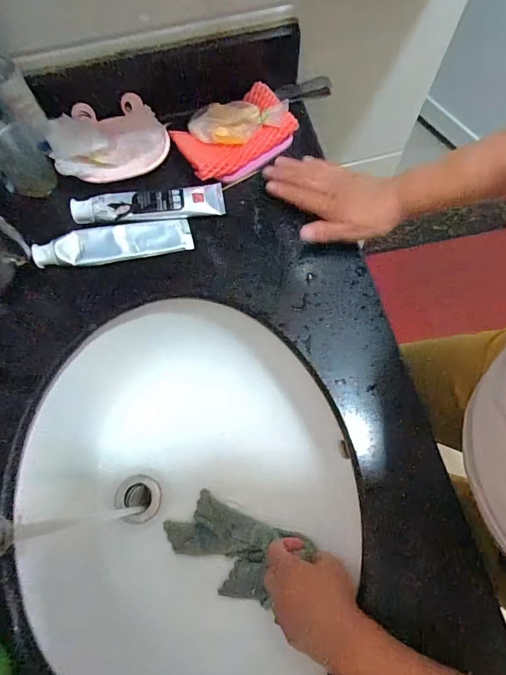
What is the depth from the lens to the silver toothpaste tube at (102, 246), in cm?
48.2
